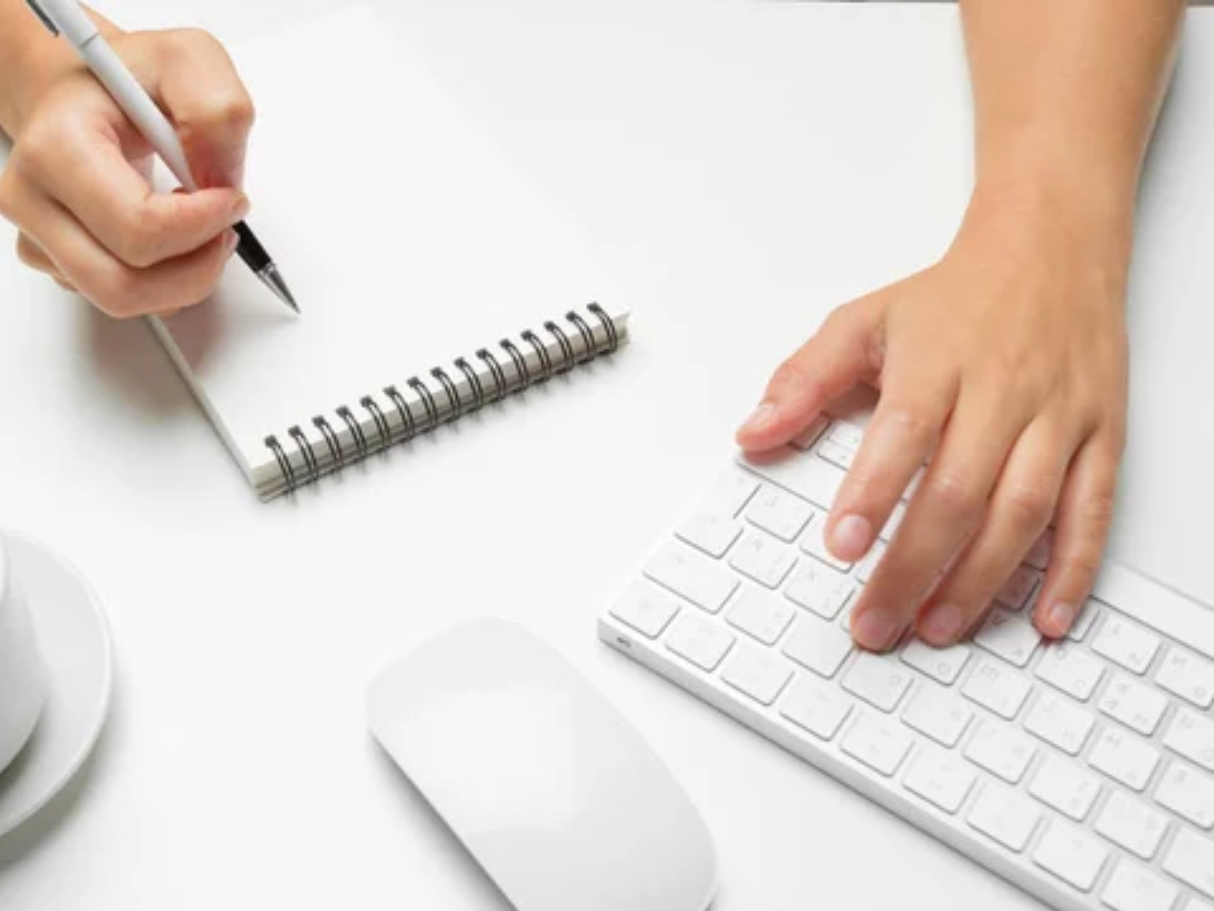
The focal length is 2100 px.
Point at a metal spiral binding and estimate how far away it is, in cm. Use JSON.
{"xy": [453, 396], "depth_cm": 65.4}
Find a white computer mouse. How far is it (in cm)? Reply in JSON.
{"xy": [550, 793], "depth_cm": 56.7}
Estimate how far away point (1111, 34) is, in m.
0.715
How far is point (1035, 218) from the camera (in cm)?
67.9
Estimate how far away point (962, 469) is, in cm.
62.2
